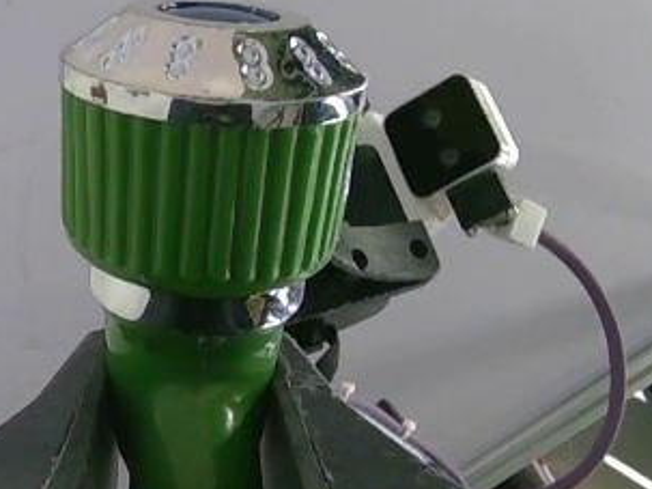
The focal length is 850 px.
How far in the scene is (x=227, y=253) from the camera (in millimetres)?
100

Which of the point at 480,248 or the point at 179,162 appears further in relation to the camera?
the point at 480,248

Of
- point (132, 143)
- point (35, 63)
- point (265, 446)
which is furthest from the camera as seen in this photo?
point (35, 63)

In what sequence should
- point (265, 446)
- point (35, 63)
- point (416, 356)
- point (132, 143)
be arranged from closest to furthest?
1. point (132, 143)
2. point (265, 446)
3. point (35, 63)
4. point (416, 356)

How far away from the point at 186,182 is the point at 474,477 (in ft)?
2.859

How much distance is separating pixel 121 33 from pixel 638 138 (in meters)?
0.902

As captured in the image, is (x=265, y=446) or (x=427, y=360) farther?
(x=427, y=360)

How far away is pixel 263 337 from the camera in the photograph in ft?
0.373

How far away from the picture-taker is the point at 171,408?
0.111 meters

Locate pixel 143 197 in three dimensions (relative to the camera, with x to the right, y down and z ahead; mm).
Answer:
(-21, -6, 97)

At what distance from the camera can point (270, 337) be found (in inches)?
4.54

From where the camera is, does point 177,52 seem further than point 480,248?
No

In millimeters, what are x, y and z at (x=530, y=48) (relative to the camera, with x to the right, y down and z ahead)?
(202, -197, 886)

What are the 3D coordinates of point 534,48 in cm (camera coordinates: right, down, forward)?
(20.6, -19.7, 88.6)

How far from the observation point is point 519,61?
2.901 feet

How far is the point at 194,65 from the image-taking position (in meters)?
0.094

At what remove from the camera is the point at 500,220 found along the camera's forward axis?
363mm

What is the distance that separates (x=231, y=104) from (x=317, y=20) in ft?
2.502

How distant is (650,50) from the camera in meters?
0.918

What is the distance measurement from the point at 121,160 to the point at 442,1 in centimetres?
80.6

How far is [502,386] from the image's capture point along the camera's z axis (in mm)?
926

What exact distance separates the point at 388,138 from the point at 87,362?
25.7 cm
